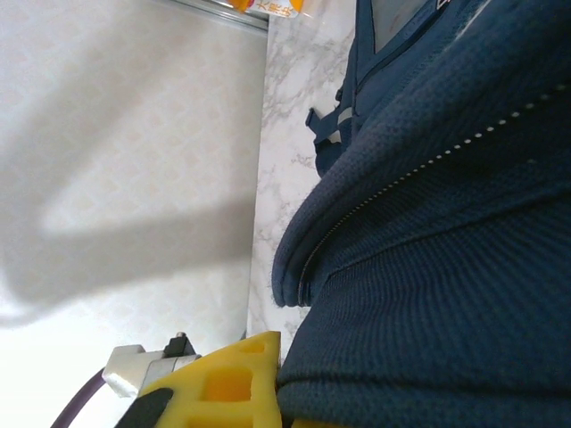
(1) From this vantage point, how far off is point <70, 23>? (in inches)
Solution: roughly 24 in
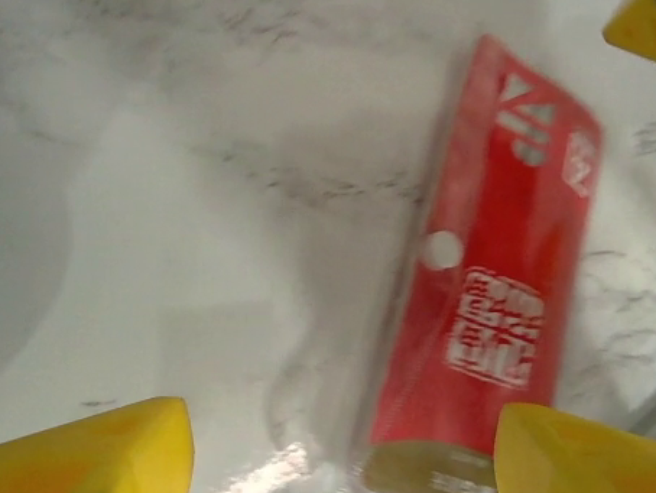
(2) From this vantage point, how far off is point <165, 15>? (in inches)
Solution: roughly 6 in
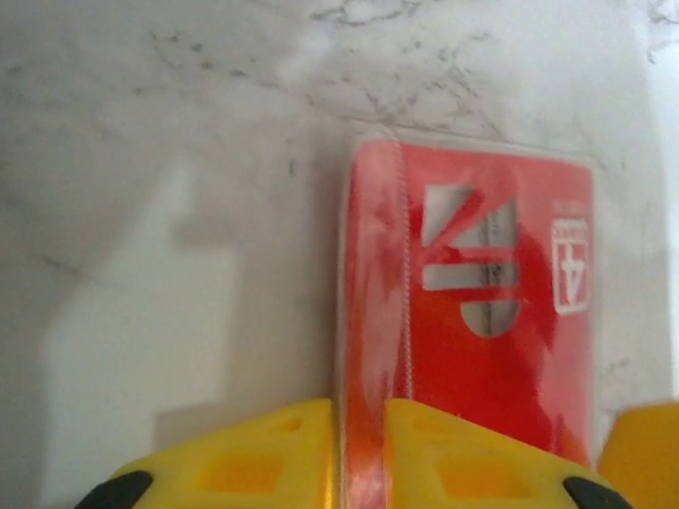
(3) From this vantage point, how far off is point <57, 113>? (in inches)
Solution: roughly 3 in
